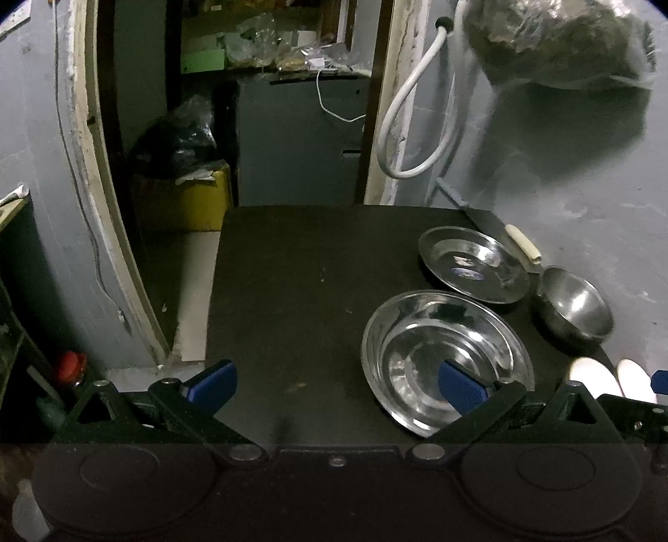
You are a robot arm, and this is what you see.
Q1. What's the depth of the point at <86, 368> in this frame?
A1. Looks like 78.9 centimetres.

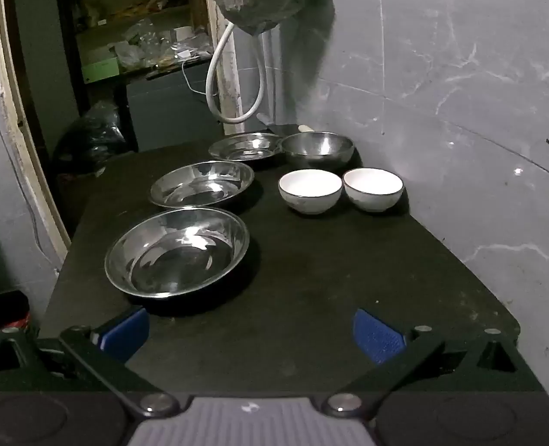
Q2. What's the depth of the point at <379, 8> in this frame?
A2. Looks like 35.8 centimetres.

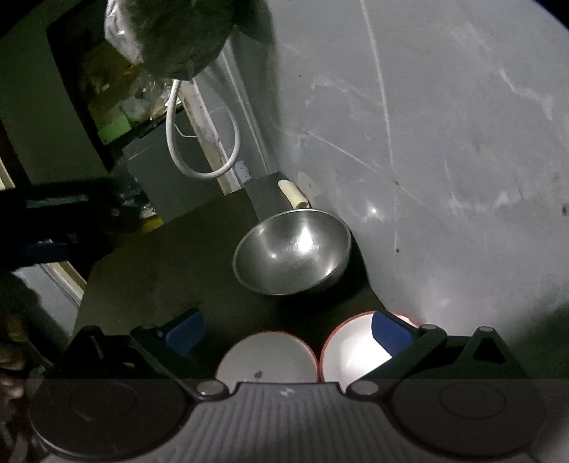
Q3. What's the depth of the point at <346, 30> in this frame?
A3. Looks like 10.5 centimetres.

